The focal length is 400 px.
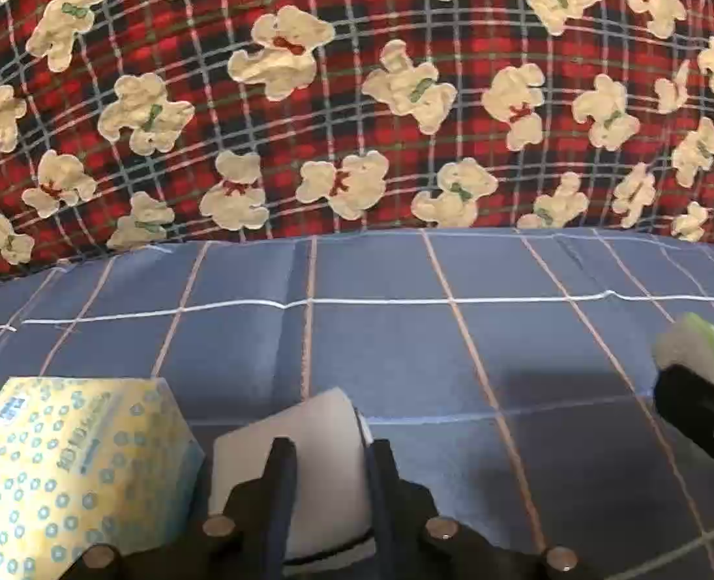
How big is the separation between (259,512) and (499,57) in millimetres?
335

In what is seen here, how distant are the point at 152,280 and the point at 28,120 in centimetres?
18.4

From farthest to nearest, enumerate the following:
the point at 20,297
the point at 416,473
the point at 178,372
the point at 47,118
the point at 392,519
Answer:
the point at 20,297 > the point at 47,118 > the point at 178,372 > the point at 416,473 > the point at 392,519

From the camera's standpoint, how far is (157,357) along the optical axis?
0.21 meters

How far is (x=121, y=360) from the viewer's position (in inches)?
8.27

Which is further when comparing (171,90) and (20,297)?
(20,297)

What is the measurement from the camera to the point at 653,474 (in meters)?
0.14

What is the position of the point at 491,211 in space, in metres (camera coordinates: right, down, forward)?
(0.123, -0.075, 0.348)

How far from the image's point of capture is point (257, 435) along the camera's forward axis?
0.13 metres

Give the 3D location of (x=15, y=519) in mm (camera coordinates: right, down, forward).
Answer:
(-101, 63, 69)

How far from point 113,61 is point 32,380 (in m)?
0.23

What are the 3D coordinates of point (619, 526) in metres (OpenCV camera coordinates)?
(0.114, 0.093, 0.119)

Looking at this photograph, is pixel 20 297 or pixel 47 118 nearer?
pixel 47 118

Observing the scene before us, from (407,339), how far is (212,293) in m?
0.14

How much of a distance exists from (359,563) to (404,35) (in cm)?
31.9

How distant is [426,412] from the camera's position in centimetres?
17.8

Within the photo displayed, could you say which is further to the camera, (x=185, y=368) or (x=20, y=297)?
(x=20, y=297)

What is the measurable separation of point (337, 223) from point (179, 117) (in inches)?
6.27

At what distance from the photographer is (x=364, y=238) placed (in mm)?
324

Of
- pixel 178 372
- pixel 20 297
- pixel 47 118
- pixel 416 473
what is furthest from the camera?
pixel 20 297

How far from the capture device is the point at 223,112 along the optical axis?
0.27 meters

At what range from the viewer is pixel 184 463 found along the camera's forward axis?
0.429 feet

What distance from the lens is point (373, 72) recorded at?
10.51 inches
